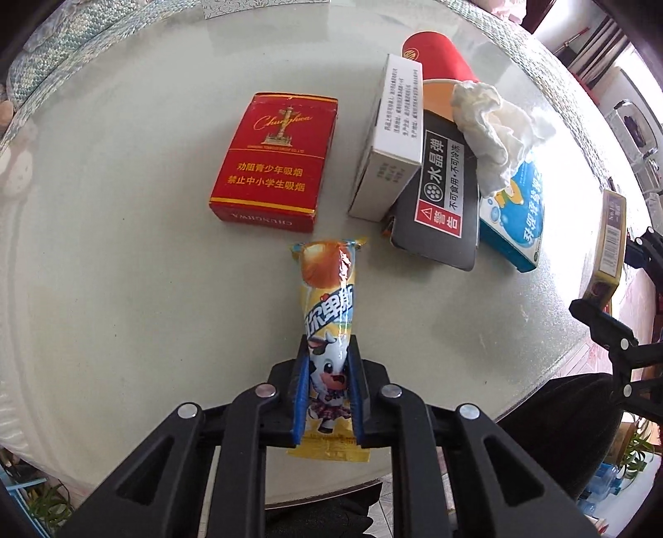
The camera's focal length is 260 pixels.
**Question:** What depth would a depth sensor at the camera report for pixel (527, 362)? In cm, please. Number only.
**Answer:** 13.9

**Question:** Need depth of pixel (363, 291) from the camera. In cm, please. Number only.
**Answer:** 13.7

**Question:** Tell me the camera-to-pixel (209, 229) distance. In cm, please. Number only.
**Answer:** 13.5

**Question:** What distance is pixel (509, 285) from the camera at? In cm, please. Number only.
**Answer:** 14.6

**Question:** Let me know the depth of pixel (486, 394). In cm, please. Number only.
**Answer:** 13.4

